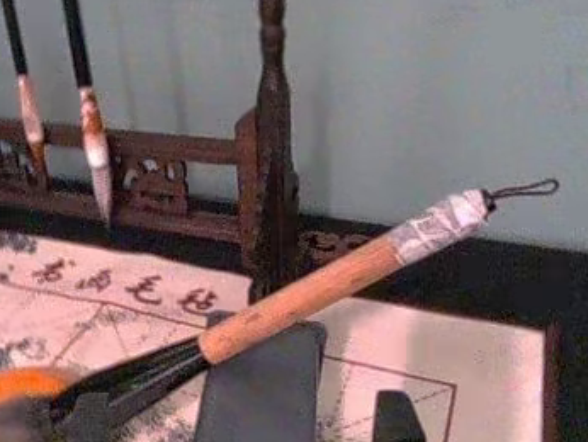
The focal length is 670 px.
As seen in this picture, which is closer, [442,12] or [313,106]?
[442,12]

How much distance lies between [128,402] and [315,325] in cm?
8.4

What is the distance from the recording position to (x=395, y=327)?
38.0 centimetres

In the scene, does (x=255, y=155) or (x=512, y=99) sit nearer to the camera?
(x=255, y=155)

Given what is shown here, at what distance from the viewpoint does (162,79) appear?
0.485 m

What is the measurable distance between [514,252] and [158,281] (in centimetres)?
22.8

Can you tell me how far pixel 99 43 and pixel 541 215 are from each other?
0.331 metres

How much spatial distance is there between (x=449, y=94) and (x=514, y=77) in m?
0.038

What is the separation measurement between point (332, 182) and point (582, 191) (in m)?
0.159

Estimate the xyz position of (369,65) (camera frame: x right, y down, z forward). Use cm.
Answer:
(4.7, -9.9, 43.3)

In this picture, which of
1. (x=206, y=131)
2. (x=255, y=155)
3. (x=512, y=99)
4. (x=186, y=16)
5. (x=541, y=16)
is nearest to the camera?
(x=255, y=155)

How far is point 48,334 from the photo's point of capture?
378 mm

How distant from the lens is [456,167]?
45.2cm

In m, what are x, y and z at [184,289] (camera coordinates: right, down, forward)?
(-0.068, 0.043, 0.411)

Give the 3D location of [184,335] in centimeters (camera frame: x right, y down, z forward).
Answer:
(-6.2, 6.5, 37.5)

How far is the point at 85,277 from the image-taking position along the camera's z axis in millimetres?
427

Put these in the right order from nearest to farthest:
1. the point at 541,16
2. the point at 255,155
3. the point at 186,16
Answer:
the point at 255,155 < the point at 541,16 < the point at 186,16

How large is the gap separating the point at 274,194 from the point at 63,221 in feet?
0.710

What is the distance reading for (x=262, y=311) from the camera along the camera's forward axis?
24.7cm

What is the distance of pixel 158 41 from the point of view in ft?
1.536

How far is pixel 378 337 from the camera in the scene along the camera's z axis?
1.225ft

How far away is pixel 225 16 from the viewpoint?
444 mm
